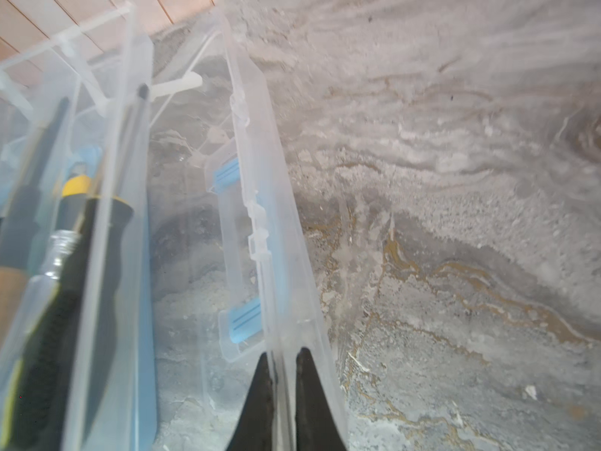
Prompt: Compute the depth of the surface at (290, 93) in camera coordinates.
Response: That's 27.5 cm.

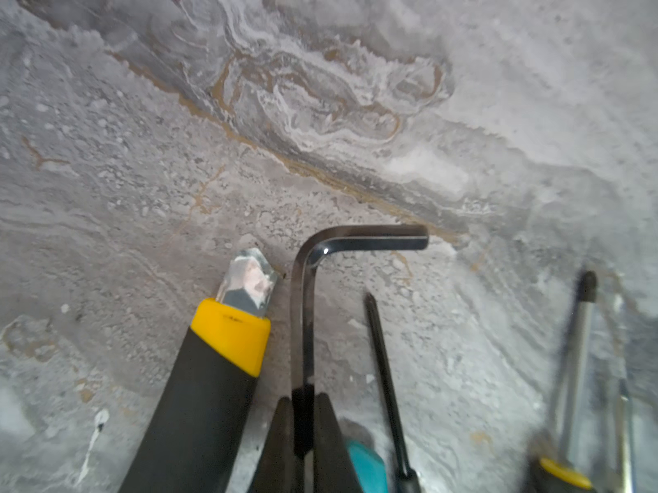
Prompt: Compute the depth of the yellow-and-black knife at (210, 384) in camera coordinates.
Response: That's 9.4 cm.

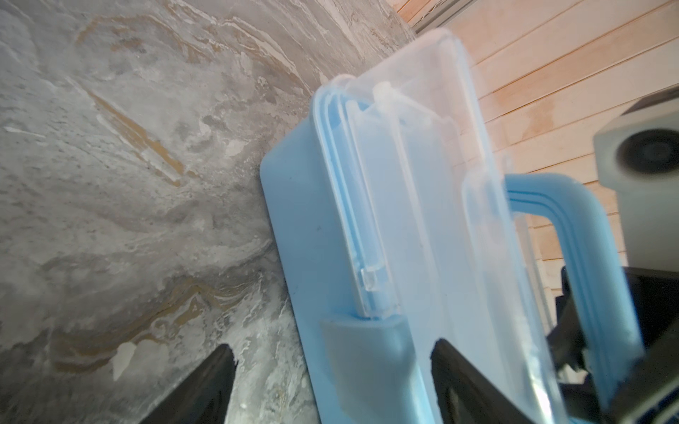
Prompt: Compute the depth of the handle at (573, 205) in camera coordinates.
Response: That's 9.1 cm.

